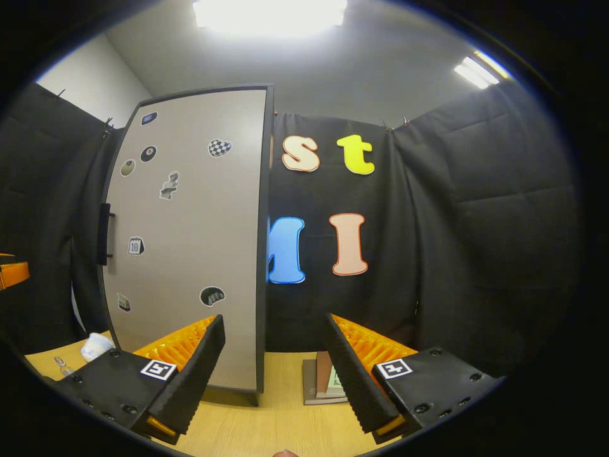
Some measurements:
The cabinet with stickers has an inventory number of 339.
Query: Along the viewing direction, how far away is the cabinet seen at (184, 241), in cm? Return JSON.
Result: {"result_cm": 33.3}
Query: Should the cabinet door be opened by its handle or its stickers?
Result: Handle
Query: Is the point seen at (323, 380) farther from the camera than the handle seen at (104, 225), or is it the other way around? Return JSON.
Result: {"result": "point seen at (323, 380)"}
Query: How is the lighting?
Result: Bright overhead lights, overexposed at the top
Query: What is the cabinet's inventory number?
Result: It is 339
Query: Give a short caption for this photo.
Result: A gripper faces a sticker-covered grey cabinet in front of black curtains with colourful letters.
